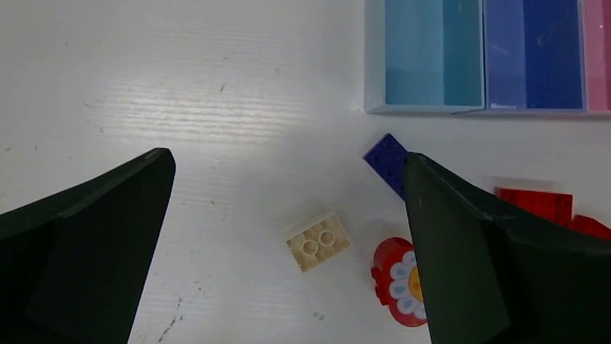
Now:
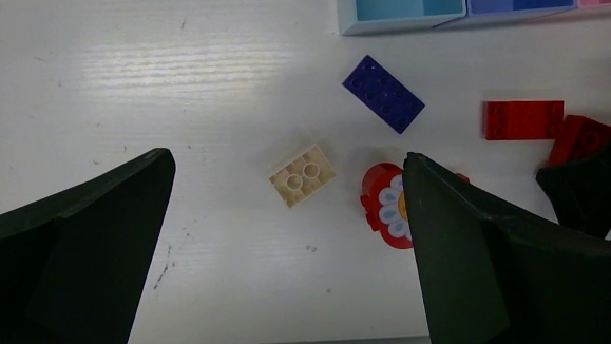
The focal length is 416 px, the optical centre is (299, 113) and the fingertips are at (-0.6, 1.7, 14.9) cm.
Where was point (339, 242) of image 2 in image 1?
[347, 312]
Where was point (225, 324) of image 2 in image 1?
out of view
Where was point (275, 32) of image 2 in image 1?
[305, 103]
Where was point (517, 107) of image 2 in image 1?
[527, 196]
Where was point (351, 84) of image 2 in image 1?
[372, 159]
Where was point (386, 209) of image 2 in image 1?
[396, 284]
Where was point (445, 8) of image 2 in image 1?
[464, 100]
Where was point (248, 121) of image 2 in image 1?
[271, 184]
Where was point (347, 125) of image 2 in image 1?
[365, 197]
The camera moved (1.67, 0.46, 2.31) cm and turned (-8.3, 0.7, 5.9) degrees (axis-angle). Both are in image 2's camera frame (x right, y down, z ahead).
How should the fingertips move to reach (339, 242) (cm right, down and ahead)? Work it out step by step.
In image 1: (347, 312)
Lens distortion: small
Corrected for the turn = (347, 312) rotated by (8.3, -0.7, -5.9) degrees = (355, 237)
Disparity in x = 355 − 339 = 16 px
Pixels from centre = 355 − 299 = 56 px
Depth = (focal length × move right − pixels from centre × move ahead) ÷ disparity = (416 × 1.67 − 56 × 2.31) ÷ 16 = (694.72 − 129.36) ÷ 16 = 565.36 ÷ 16 = 35.3 cm
Right of the camera = (x − centre x) × depth ÷ focal length = (339 − 299) × 35.3 ÷ 416 = 3.4 cm
Down from the camera = (y − centre y) × depth ÷ focal length = (242 − 113) × 35.3 ÷ 416 = 10.9 cm
Offset = (right, down, depth) − fingertips = (3.4, 10.9, 35.3) − (-0.6, 1.7, 14.9) = (4.0, 9.2, 20.4) cm
Would the fingertips close on that exact spot? no
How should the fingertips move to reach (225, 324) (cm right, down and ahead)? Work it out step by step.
In image 1: out of view, so can't triangulate
Depth by eye ≈ 34.9 cm
Right of the camera ≈ -6.3 cm
Down from the camera ≈ 17.9 cm
Offset = (right, down, depth) − fingertips = (-6.3, 17.9, 34.9) − (-0.6, 1.7, 14.9) = (-5.7, 16.2, 20.0) cm
Would the fingertips close on that exact spot? no
